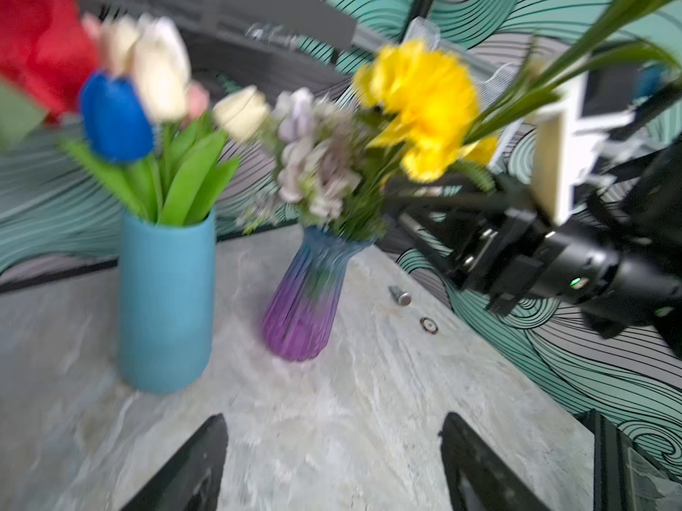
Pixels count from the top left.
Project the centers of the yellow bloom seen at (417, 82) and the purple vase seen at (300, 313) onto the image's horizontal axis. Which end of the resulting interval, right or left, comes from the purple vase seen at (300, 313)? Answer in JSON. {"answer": "left"}
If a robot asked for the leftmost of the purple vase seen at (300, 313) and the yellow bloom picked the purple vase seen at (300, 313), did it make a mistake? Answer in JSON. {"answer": "no"}
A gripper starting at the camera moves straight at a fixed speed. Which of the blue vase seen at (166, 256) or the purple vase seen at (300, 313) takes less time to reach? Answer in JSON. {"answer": "the blue vase"}
